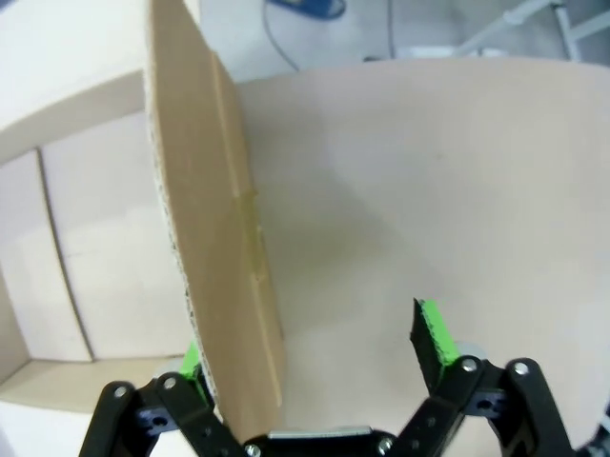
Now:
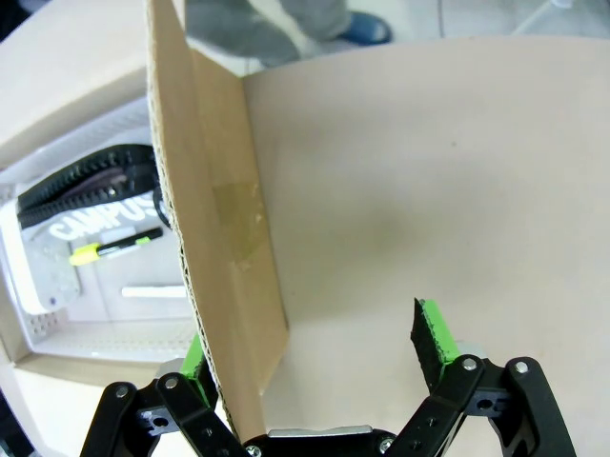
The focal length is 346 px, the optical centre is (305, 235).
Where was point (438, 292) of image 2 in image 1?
[427, 293]
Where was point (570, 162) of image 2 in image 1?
[539, 169]
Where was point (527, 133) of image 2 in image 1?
[503, 144]
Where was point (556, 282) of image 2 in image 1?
[529, 277]
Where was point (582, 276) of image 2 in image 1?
[552, 270]
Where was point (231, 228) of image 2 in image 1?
[244, 240]
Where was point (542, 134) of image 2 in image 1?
[516, 145]
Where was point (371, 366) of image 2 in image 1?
[365, 368]
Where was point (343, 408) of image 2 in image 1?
[339, 413]
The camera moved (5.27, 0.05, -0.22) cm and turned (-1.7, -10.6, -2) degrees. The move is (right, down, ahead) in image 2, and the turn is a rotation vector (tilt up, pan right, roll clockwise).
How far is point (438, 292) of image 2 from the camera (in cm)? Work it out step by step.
Match in image 1: (427, 293)
Lens distortion: too large to triangulate
Depth ≈ 30.1 cm
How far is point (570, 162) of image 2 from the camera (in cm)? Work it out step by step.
Match in image 1: (539, 169)
Lens distortion: too large to triangulate
Depth ≈ 25.3 cm
